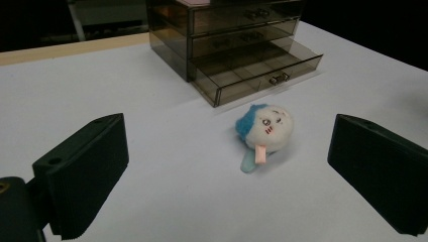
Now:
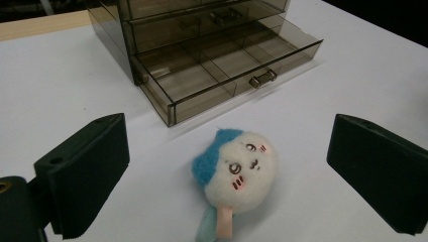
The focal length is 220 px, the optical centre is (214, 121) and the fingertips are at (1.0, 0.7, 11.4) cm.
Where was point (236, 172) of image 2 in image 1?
[267, 124]
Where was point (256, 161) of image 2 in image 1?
[280, 119]
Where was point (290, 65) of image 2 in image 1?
[298, 72]
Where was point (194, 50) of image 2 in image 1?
[226, 61]
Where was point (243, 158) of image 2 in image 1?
[271, 117]
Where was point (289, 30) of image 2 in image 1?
[296, 48]
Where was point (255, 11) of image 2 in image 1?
[270, 34]
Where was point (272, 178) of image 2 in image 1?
[290, 129]
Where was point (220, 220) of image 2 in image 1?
[257, 153]
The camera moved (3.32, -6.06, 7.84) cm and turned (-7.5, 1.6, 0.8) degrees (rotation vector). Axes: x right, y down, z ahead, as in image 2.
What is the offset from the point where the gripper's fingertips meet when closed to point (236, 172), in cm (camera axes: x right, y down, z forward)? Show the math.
Same point in image 1: (267, 124)
Lens distortion: small
With the camera's turn undone = (267, 124) rotated by (7.5, -1.6, -0.8) degrees = (261, 94)
Parallax in y = 94 − 172 = -78 px
Pixels from centre = 94 − 121 = -27 px
Depth = (focal length × move down − pixels from centre × move ahead) ÷ parallax = (220 × (-6.06) − (-27) × 7.84) ÷ (-78) = (-1333.2 − (-211.68)) ÷ (-78) = -1121.52 ÷ (-78) = 14.4 cm
Right of the camera = (x − centre x) × depth ÷ focal length = (236 − 214) × 14.4 ÷ 220 = 1.4 cm
Down from the camera = (y − centre y) × depth ÷ focal length = (172 − 121) × 14.4 ÷ 220 = 3.3 cm
Offset = (right, down, depth) − fingertips = (1.4, 3.3, 14.4) − (1.0, 0.7, 11.4) = (0.4, 2.6, 3.0) cm
If I closed now, would that point be between the fingertips? no
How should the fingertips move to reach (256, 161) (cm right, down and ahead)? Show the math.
Same point in image 1: (280, 119)
Lens distortion: small
With the camera's turn undone = (280, 119) rotated by (7.5, -1.6, -0.8) degrees = (274, 89)
Parallax in y = 89 − 161 = -72 px
Pixels from centre = 89 − 121 = -32 px
Depth = (focal length × move down − pixels from centre × move ahead) ÷ parallax = (220 × (-6.06) − (-32) × 7.84) ÷ (-72) = (-1333.2 − (-250.88)) ÷ (-72) = -1082.32 ÷ (-72) = 15.0 cm
Right of the camera = (x − centre x) × depth ÷ focal length = (256 − 214) × 15.0 ÷ 220 = 2.9 cm
Down from the camera = (y − centre y) × depth ÷ focal length = (161 − 121) × 15.0 ÷ 220 = 2.7 cm
Offset = (right, down, depth) − fingertips = (2.9, 2.7, 15.0) − (1.0, 0.7, 11.4) = (1.9, 2.0, 3.6) cm
If I closed now, would that point be between the fingertips? no
